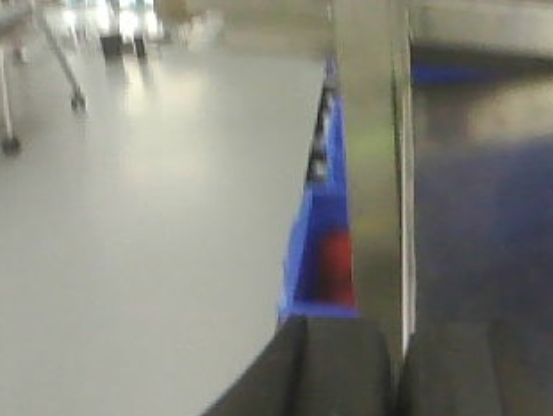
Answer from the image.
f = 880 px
### Estimate the real-world distance between the surface at [236, 16] and the surface at [36, 384]. Use meters. No need to be exact. Just the number.
1.1

### Quick one: the surface at [11, 154] or the surface at [68, 318], which is farther out from the camera?
surface at [11, 154]

### Estimate how far from the lens the surface at [36, 384] is. Use meters. No need to be exact. Just the number.
1.6

### checking depth order, the surface at [480, 68] or the surface at [49, 211] nearer the camera?
surface at [480, 68]

### Find the distance between the surface at [236, 16] and the camera. Use meters. No need to be exact. Just the number.
0.8

### How far does the surface at [480, 68] sit from the surface at [11, 154] (meters)? No need to be exact. Just the number.
2.3

### What is the distance between the camera and the surface at [141, 315] (meters)? No need to be exact. Just the number.
1.8

